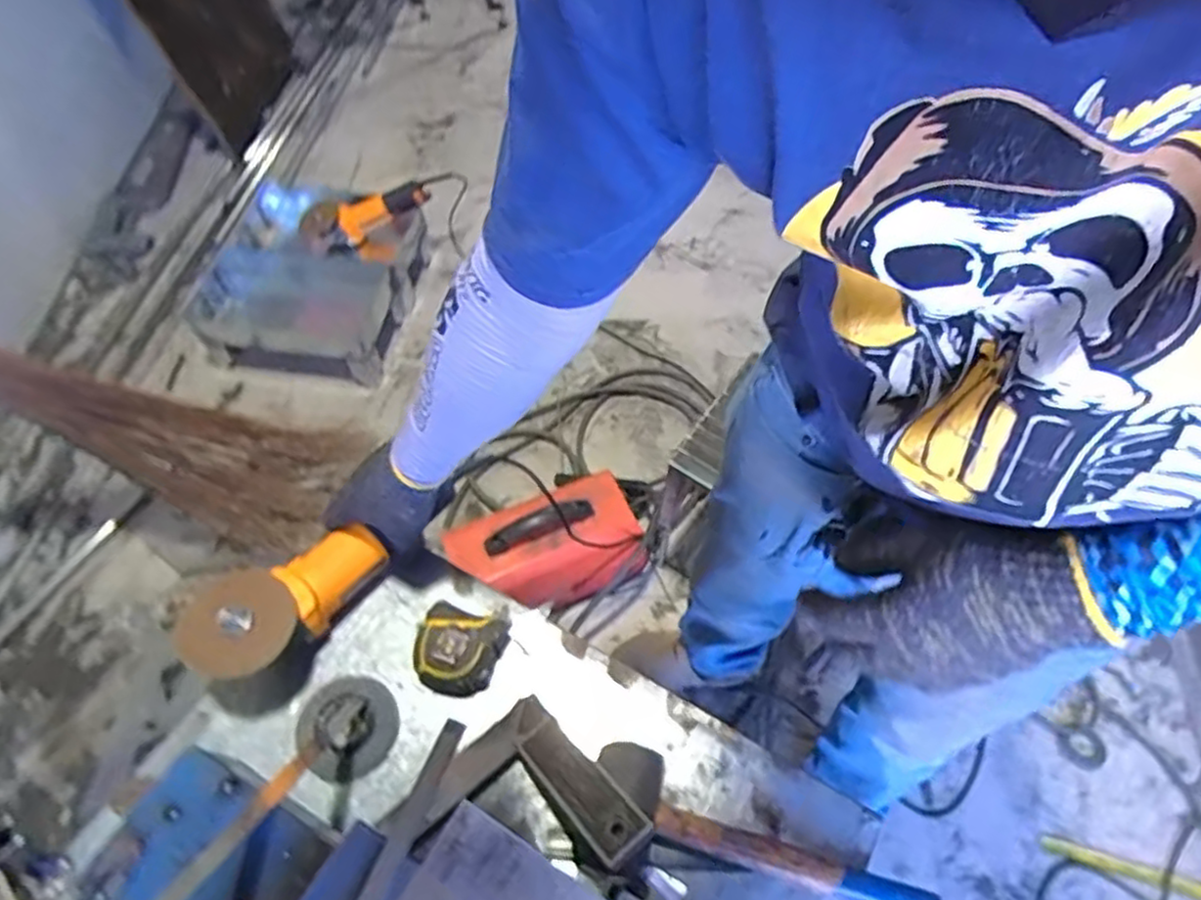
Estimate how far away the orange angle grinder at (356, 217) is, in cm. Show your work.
Opposite edges: (298, 229), (429, 199)
Real size ≈ 31.1 cm
Apparent size = √((429 − 298)² + (229 − 199)²) = 134 px
Focal length ≈ 700 px
Depth = focal length × real size / apparent size = 700 × 31.1 / 134 = 162.5 cm
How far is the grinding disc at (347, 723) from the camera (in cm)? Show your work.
Opposite edges: (347, 675), (347, 784)
Real size ≈ 10.2 cm
Apparent size = 784 − 675 = 109 px
Depth = focal length × real size / apparent size = 700 × 10.2 / 109 = 65.5 cm
